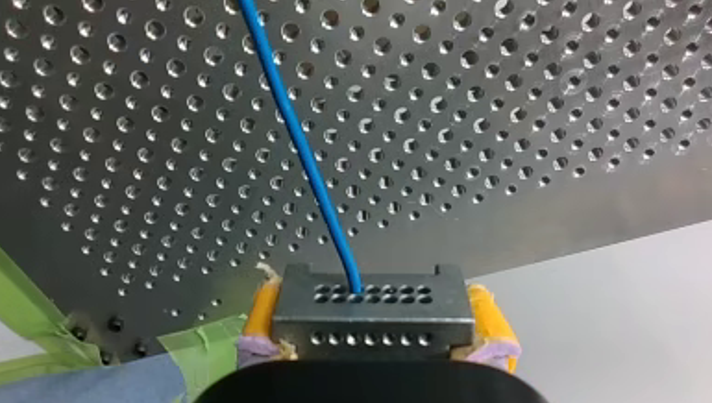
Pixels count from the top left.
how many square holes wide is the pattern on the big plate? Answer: The holes in the big plate are round, not square.
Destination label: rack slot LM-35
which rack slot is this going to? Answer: Slot LM-35
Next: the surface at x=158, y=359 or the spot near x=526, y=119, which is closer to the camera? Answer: spot near x=526, y=119
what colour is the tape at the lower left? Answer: The tape is light green.
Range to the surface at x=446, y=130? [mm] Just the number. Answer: 300
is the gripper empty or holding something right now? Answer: It's holding a small metal block with holes in it.
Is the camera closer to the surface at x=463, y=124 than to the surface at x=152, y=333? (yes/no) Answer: yes
